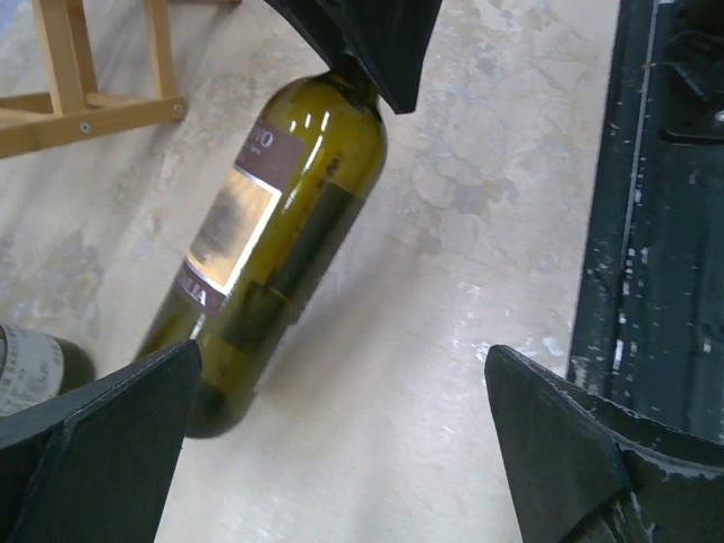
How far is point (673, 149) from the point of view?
34.0cm

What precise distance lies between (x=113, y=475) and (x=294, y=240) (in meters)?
0.166

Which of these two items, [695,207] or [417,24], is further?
[695,207]

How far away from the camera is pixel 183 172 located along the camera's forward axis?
0.451 metres

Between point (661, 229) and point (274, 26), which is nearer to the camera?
point (661, 229)

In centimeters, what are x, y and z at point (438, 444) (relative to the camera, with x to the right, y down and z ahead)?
(4.9, 11.1, 31.4)

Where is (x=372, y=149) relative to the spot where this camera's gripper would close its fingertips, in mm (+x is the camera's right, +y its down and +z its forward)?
(12, -89, 111)

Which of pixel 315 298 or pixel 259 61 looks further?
pixel 259 61

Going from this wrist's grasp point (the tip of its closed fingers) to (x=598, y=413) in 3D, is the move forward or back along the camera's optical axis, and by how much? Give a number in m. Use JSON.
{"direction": "back", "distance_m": 0.057}

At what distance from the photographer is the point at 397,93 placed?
0.858 feet

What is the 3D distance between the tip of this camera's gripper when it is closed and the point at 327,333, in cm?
21.3

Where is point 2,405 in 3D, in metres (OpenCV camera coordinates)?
(-0.237, 0.088, 0.319)

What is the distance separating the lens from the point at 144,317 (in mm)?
405

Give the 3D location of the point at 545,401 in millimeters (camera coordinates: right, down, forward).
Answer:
(38, 27, 99)

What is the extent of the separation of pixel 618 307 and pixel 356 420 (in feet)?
0.617

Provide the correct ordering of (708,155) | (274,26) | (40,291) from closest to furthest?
1. (708,155)
2. (40,291)
3. (274,26)

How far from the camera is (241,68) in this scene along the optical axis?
48.1 cm

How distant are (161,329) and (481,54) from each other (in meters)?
0.337

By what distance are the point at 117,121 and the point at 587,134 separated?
37.9 cm

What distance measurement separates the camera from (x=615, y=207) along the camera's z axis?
0.338 meters

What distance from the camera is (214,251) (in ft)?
0.835

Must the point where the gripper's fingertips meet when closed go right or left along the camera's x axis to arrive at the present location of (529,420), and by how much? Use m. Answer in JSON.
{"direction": "right", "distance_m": 0.044}

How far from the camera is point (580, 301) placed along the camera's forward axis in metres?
0.323

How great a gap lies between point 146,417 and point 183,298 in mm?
158

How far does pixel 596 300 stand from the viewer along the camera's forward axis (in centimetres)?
32.0

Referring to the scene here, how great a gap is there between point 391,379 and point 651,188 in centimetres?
22.3

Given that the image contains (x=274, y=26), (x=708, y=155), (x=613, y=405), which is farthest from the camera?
(x=274, y=26)
